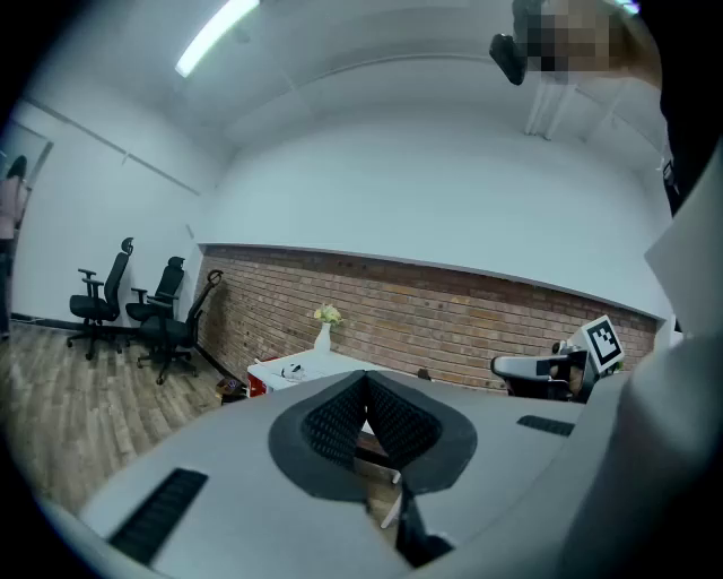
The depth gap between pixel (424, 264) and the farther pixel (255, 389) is 16.5 centimetres.
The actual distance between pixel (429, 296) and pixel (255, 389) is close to 148.9 centimetres.
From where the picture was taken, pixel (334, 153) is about 125.8 centimetres away.
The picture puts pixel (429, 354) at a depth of 94.5 centimetres.
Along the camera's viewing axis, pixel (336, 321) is 106.5 centimetres out.
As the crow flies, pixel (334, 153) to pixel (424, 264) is 124.1 centimetres.
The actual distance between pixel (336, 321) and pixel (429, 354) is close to 61.2 centimetres.
